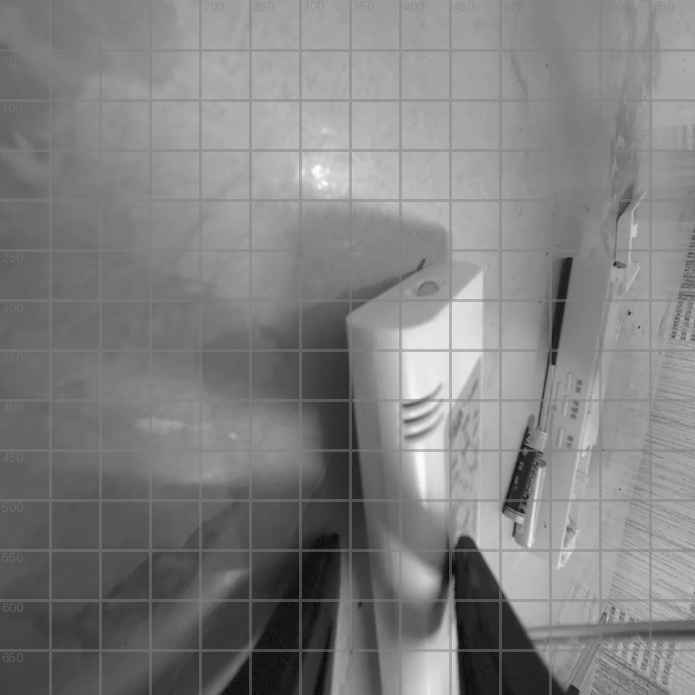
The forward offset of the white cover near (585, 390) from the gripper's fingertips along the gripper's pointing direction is nine centimetres.
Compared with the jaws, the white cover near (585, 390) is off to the right.
